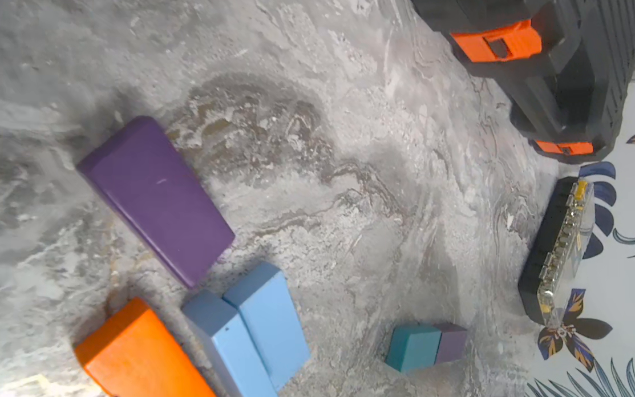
The teal block near (413, 349) appears at a camera distance of 308mm.
The depth offset of the surface at (423, 392) relative to the surface at (245, 226) is 182mm.
In this image, the depth of the surface at (328, 29) is roughly 209mm.
